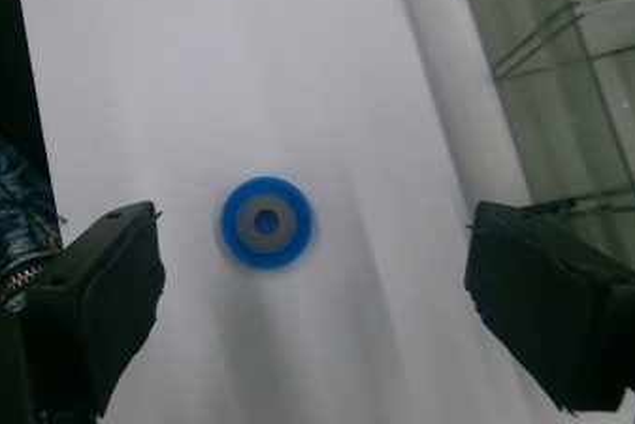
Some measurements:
**Question:** Tell me the width of the blue disc at (266,213) in the real world. (in meters) Number only.
**Answer:** 0.029

**Question:** Depth reading at the blue disc at (266,213) (meters)? Number only.
**Answer:** 0.132

